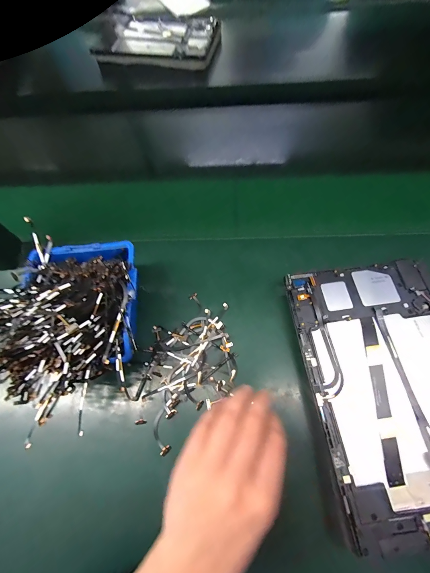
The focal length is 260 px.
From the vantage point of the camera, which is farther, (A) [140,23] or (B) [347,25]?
(B) [347,25]

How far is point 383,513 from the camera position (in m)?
0.208

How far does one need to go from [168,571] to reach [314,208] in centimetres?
41.1

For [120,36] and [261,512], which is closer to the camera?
[261,512]

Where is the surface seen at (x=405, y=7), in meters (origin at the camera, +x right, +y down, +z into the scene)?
(0.473, -0.693, 0.639)

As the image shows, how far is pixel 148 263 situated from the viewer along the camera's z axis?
34.4 centimetres

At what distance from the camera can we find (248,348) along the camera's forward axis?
0.293 meters

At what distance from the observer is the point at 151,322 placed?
12.15 inches

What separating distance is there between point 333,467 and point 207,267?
9.48 inches

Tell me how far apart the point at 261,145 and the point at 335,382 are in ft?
1.755

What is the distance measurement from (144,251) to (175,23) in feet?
1.857

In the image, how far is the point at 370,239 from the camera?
34.7 centimetres

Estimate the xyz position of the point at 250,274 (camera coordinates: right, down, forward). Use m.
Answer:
(0.045, -0.016, 0.329)

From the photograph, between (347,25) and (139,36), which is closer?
(139,36)

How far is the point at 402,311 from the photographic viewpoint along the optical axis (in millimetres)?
277

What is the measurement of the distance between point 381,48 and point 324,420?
994mm

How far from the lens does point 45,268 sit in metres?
0.279

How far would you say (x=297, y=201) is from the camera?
386 millimetres

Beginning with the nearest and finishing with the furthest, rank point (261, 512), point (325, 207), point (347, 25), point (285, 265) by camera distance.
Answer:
1. point (261, 512)
2. point (285, 265)
3. point (325, 207)
4. point (347, 25)

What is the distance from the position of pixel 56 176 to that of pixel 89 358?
0.511 meters

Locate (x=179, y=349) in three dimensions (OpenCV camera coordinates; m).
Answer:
(-0.040, 0.072, 0.292)

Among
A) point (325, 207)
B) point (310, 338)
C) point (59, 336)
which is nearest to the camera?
point (59, 336)

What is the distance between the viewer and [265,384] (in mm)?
276
